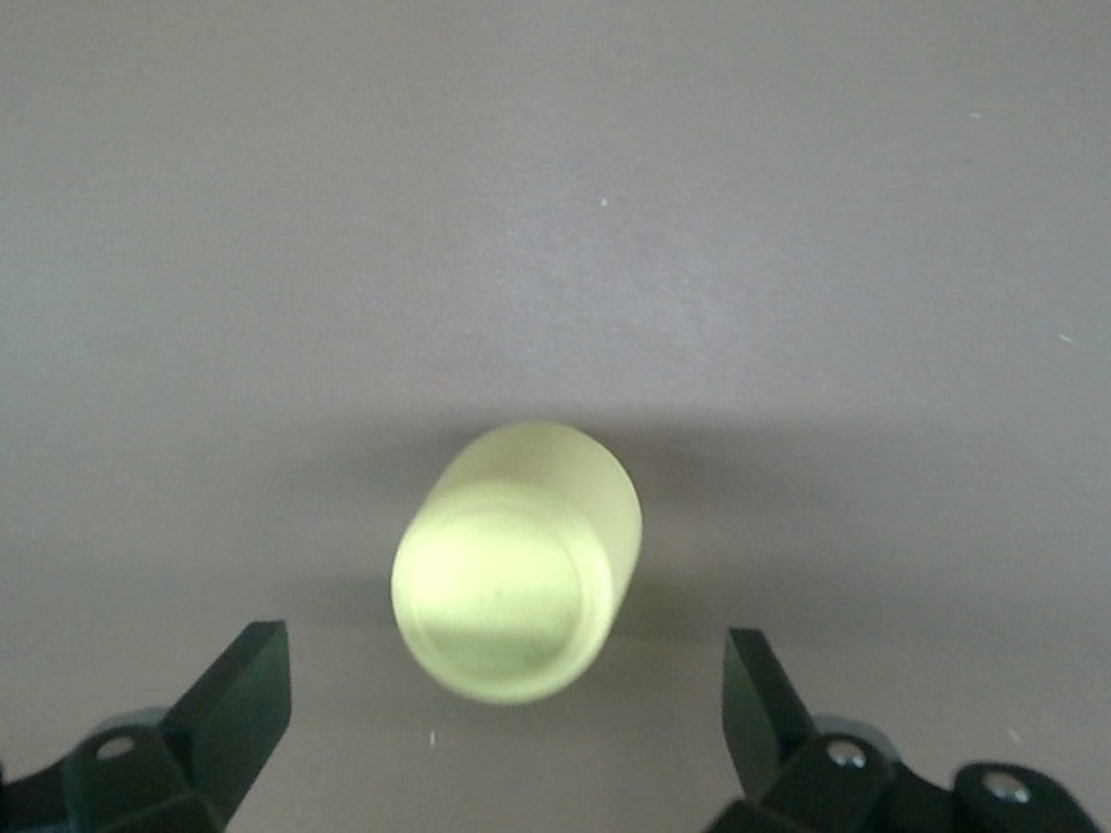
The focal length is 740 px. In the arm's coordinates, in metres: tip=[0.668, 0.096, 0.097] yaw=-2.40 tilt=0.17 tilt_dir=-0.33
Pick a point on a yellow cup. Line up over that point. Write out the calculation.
Yellow cup: at (514, 562)
Where the gripper would land: (523, 623)
Gap right in the image ≈ -0.002 m
Gap up in the image ≈ 0.015 m
Image right, in the arm's axes = (cos(yaw), sin(yaw)) = (cos(-2.40), sin(-2.40)) = (-0.737, -0.675)
Image up, in the arm's axes = (-sin(yaw), cos(yaw)) = (0.675, -0.737)
Move = gap right * image right + gap up * image up = -0.002 * (-0.737, -0.675) + 0.015 * (0.675, -0.737) = (0.012, -0.010) m
Target = tip + move = (0.668, 0.096) + (0.012, -0.010) = (0.680, 0.086) m
Length of the move = sqrt(0.012^2 + (-0.010)^2) = 0.016 m
Lined up to begin with (within 0.02 m)? 0.016 < 0.02, so yes
